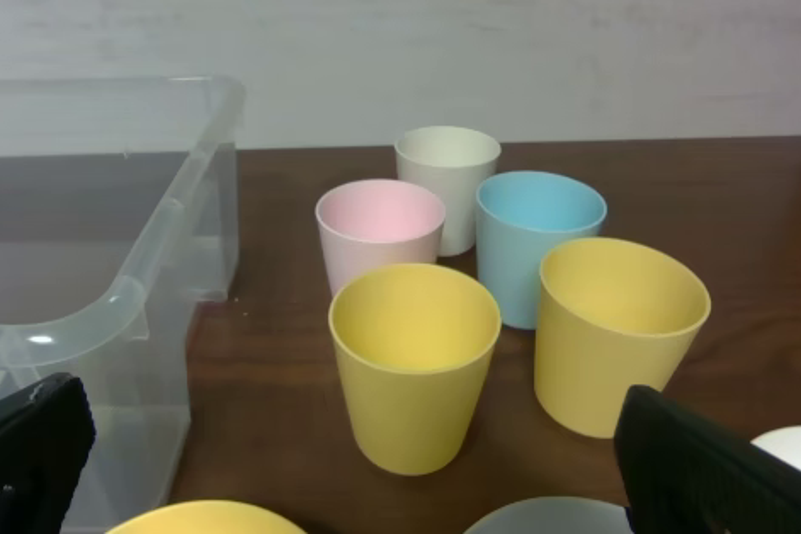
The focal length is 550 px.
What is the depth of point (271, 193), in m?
0.525
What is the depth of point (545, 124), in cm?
60.0
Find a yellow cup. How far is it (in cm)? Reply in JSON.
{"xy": [624, 301], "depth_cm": 29.6}
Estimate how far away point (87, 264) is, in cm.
41.3
